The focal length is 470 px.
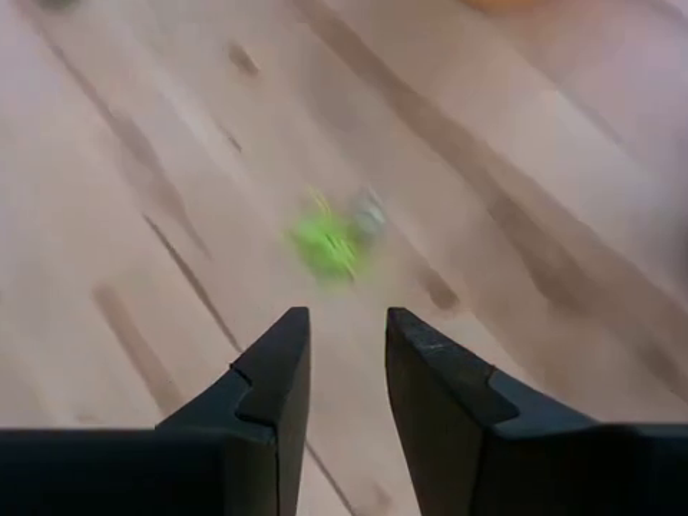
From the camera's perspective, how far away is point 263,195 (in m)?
0.21

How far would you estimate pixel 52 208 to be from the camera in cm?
22.5

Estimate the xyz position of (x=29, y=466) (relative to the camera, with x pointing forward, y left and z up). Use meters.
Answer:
(0.032, 0.023, -0.015)

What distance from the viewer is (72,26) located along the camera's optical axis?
0.24 m

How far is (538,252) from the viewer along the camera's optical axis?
19.0cm

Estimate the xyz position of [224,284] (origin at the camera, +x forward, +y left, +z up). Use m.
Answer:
(0.206, 0.054, -0.012)

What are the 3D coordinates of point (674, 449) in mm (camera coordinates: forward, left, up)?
(37, -25, -15)

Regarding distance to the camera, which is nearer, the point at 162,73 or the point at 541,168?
the point at 541,168

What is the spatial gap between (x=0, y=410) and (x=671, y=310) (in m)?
0.29

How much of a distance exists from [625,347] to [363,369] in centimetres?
9.9

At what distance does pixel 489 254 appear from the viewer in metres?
0.19

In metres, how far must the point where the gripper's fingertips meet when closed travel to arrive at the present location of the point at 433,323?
0.09

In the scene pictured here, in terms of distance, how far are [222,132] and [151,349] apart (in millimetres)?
106

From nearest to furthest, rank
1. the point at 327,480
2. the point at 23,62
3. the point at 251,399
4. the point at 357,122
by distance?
the point at 251,399 → the point at 327,480 → the point at 357,122 → the point at 23,62

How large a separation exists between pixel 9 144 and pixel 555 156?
0.880 ft

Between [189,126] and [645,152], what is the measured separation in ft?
0.65

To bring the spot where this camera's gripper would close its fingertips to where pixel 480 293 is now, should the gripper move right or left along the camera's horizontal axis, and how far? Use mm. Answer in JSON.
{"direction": "right", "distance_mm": 51}

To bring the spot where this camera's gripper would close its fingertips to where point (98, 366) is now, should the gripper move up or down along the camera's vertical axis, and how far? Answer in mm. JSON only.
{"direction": "down", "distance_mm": 33}

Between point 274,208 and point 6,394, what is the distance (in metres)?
0.16

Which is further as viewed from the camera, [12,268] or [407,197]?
[12,268]

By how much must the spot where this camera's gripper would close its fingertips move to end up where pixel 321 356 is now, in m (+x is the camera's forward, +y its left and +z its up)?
(0.086, 0.012, -0.023)

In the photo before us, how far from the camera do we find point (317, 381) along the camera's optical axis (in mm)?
194

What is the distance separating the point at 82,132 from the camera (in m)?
0.23

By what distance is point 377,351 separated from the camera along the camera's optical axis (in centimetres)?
19.2

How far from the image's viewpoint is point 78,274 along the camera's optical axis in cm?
21.7

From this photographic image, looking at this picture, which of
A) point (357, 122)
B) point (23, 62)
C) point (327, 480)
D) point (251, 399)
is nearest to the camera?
point (251, 399)
